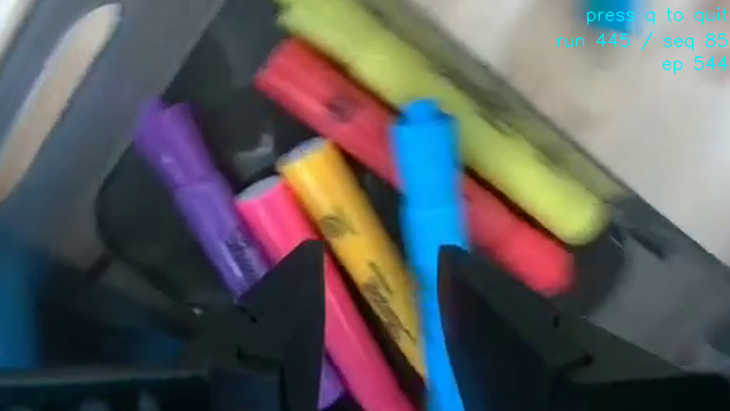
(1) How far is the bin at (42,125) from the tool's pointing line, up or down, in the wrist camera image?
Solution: up by 14 mm
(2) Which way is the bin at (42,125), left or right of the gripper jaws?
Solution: left
